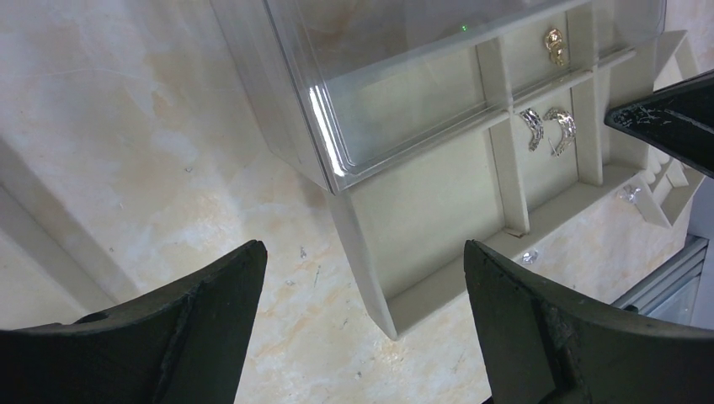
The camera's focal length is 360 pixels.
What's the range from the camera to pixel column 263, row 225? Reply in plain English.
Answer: Looking through the camera, pixel column 263, row 225 is about 251 mm away.
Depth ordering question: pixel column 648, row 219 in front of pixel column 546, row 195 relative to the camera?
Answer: no
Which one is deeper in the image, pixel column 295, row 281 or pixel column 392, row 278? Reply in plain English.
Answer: Between pixel column 392, row 278 and pixel column 295, row 281, the more distant from the lens is pixel column 295, row 281.
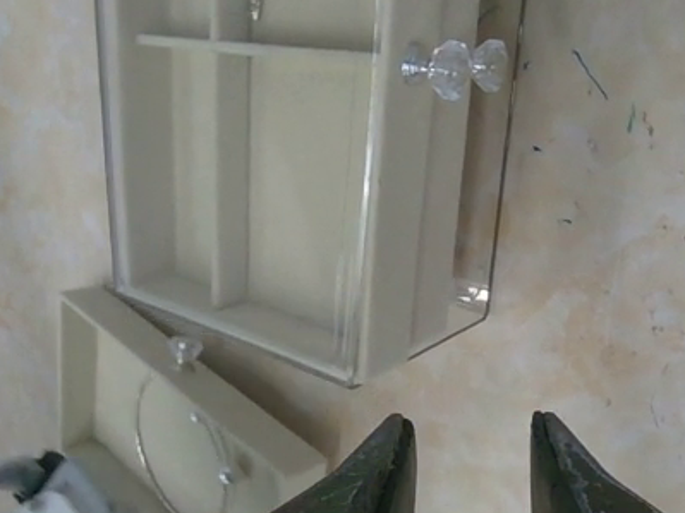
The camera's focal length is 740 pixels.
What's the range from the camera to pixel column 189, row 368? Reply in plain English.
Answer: Looking through the camera, pixel column 189, row 368 is about 492 mm away.
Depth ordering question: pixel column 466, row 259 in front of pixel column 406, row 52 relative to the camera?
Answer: no
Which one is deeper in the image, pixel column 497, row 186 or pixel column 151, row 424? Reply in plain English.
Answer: Between pixel column 151, row 424 and pixel column 497, row 186, the more distant from the lens is pixel column 151, row 424.
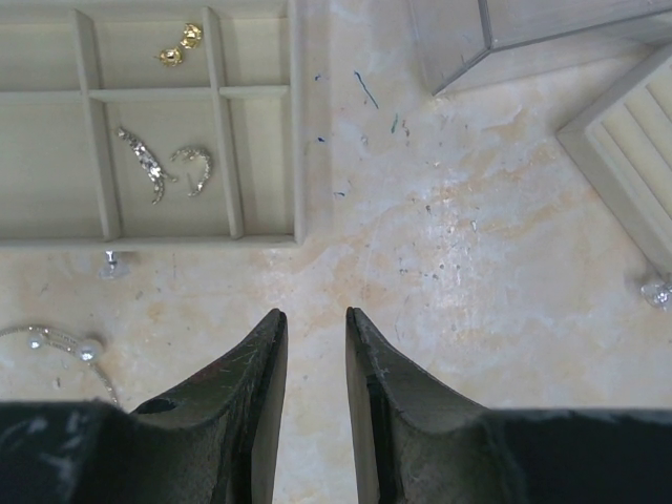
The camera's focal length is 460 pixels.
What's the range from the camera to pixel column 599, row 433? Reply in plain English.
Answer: Looking through the camera, pixel column 599, row 433 is about 33 mm away.
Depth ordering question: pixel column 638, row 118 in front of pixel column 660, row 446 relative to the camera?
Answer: no
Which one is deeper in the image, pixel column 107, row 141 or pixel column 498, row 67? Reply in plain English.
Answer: Between pixel column 498, row 67 and pixel column 107, row 141, the more distant from the lens is pixel column 107, row 141.
